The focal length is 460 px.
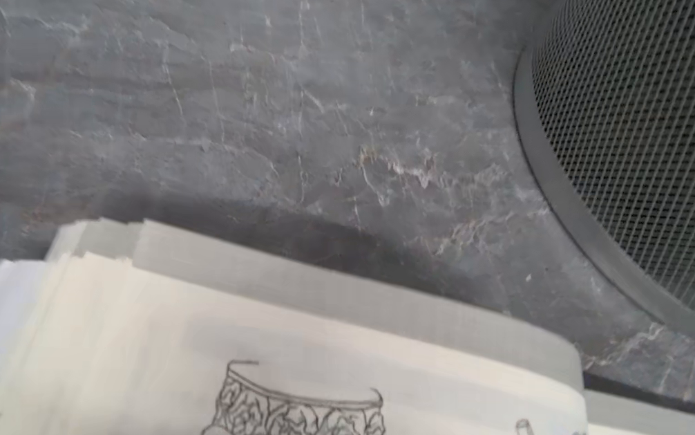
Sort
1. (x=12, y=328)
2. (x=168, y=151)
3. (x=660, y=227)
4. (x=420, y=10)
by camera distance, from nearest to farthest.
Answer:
(x=12, y=328)
(x=168, y=151)
(x=660, y=227)
(x=420, y=10)

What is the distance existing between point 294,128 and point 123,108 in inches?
2.93

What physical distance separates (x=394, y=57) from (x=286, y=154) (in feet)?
0.298

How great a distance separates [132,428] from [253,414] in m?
0.028

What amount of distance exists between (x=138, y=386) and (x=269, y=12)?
0.191 metres

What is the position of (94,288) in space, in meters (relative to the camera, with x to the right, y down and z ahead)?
(-0.067, 0.017, 0.116)

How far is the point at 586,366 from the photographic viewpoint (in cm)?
21.1

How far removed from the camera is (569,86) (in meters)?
0.230

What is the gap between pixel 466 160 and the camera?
240 millimetres

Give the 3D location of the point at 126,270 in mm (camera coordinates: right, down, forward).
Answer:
(-60, 13, 120)

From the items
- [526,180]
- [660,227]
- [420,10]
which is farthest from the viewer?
[420,10]

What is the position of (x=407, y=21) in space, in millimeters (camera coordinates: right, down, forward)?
(33, -106, 272)

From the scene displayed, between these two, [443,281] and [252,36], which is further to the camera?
[252,36]

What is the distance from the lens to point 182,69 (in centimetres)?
20.7

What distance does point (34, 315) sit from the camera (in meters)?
0.114

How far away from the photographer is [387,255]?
0.201m

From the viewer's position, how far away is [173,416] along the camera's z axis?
4.25 inches

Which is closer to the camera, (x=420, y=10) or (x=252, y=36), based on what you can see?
(x=252, y=36)

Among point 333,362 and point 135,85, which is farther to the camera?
point 135,85

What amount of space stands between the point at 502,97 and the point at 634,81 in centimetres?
7.4

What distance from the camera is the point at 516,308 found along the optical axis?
0.693 feet

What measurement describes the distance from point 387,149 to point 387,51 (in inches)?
2.41

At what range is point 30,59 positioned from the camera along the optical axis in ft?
0.602
